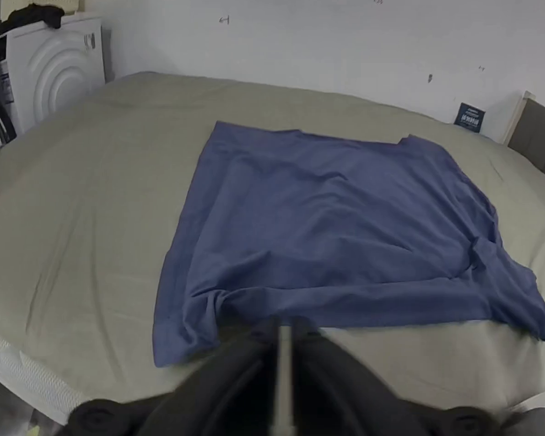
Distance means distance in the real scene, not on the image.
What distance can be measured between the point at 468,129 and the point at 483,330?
1.236 metres

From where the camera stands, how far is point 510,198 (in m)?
0.525

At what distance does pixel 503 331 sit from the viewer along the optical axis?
0.240m

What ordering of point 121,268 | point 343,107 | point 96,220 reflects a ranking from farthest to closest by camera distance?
point 343,107, point 96,220, point 121,268

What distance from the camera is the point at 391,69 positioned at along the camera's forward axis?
3.179 feet

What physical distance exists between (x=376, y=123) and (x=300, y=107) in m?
0.250

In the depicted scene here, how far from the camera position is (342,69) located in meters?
1.006

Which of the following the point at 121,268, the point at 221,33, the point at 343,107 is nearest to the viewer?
the point at 121,268

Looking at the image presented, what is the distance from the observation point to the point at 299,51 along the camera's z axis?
978mm

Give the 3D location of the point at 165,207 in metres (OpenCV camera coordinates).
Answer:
(-0.160, -0.014, 0.367)

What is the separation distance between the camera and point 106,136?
0.515 m

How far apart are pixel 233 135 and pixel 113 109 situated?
42.5cm

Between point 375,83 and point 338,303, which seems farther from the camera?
point 375,83

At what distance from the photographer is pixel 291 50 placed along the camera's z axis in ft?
3.206

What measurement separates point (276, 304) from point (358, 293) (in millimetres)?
94

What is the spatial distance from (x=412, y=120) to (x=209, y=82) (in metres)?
0.820

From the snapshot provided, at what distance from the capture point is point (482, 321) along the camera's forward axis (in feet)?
0.839

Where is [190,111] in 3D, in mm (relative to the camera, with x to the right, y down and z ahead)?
(-227, -288, 646)

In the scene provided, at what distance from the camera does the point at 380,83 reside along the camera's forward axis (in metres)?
1.021

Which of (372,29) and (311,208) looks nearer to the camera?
(311,208)

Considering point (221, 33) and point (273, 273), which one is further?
point (221, 33)

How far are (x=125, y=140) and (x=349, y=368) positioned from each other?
60.0cm

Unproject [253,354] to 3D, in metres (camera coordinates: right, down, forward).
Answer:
(-0.007, 0.048, 0.083)
